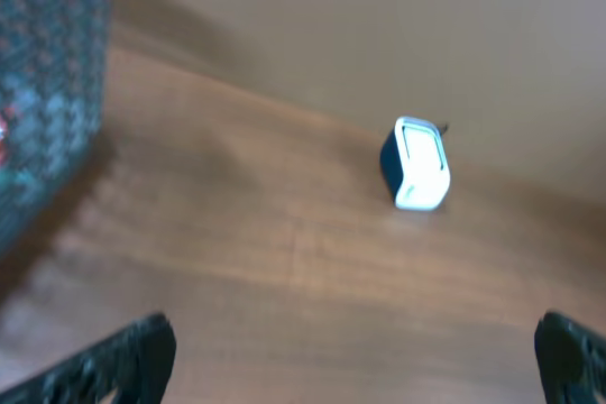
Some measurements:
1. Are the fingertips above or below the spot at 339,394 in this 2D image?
The fingertips appear above the spot at 339,394 in the 2D image.
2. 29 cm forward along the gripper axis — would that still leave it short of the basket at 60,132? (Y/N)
N
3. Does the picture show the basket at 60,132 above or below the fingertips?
The basket at 60,132 appears above the fingertips in the picture.
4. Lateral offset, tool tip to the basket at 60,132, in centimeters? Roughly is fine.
For the basket at 60,132: 25 cm left.
